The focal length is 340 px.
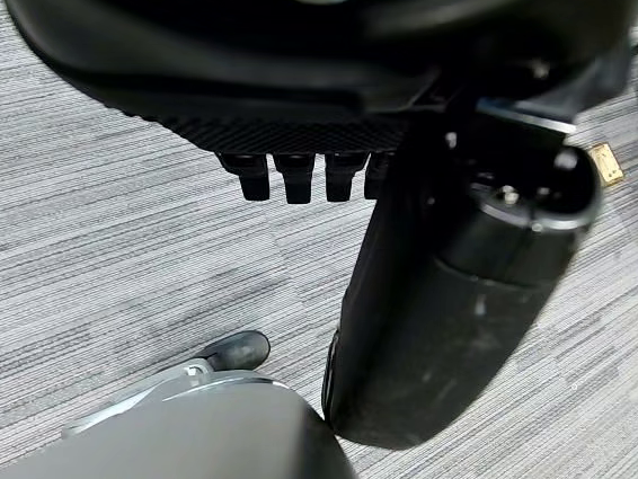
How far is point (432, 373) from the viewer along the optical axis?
0.216 feet

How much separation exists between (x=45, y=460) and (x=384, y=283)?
0.135m

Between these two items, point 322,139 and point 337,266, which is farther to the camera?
point 337,266

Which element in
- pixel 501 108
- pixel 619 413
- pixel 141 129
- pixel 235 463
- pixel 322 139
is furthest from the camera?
pixel 619 413

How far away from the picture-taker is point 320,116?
64 millimetres

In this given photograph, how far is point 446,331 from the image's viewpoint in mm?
60

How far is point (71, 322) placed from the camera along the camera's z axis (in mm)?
548

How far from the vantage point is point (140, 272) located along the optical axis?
583 mm

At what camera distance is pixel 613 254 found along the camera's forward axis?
2.742ft

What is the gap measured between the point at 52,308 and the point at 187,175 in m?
0.306

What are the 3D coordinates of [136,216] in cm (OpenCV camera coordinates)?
(-31.5, -3.8, 60.0)

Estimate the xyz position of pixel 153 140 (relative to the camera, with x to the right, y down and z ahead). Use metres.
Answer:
(-0.300, -0.180, 0.636)

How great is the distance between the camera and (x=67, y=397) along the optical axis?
52.8 cm

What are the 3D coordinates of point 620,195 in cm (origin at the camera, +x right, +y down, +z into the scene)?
(78.9, -11.4, 88.6)

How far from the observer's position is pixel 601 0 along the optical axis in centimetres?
4.2

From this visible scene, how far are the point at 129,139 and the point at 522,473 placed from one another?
0.995 metres

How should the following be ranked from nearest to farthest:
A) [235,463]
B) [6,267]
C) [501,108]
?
[501,108]
[235,463]
[6,267]

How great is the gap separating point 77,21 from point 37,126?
28.73 inches

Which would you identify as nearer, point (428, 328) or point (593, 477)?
point (428, 328)

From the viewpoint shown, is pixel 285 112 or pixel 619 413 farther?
pixel 619 413

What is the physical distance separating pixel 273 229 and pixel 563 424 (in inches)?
29.00

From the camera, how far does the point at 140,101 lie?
0.204 ft

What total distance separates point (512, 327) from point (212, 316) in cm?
58.8
